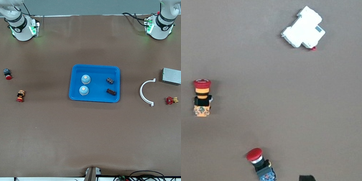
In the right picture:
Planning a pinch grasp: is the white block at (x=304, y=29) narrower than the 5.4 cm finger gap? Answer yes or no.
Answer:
no
